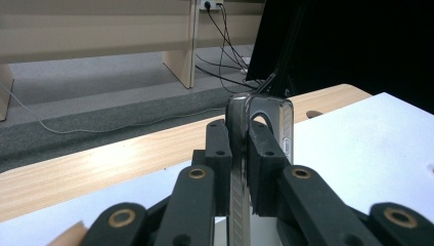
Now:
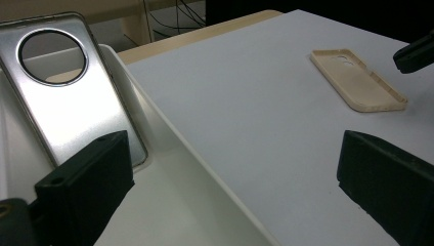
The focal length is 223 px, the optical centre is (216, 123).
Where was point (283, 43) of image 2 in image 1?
[391, 142]
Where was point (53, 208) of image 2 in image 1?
on the gripper
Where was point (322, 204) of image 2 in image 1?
out of view
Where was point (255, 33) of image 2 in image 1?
[353, 121]
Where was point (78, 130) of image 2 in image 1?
out of view
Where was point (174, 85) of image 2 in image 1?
hidden
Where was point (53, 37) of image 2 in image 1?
hidden
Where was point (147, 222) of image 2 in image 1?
out of view
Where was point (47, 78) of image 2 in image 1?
hidden
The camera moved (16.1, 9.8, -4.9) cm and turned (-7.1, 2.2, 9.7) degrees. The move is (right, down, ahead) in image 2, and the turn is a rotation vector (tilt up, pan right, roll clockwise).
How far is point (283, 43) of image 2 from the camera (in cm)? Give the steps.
Same point in image 1: (391, 142)
Lens distortion: small
Corrected for the turn = (391, 142) rotated by (7.1, -2.2, -9.7) degrees = (377, 86)
Parallax in x = 377 - 283 = 94 px
Pixels from centre = 377 - 216 = 161 px
Depth = (focal length × move right - pixels from centre × move ahead) / parallax = (223 × 16.1 - 161 × (-4.9)) / 94 = (3590.3 - (-788.9)) / 94 = 4379.2 / 94 = 46.6 cm
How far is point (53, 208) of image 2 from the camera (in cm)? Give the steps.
Same point in image 1: it moves with the camera, so can't triangulate
Depth by eye ≈ 5.8 cm
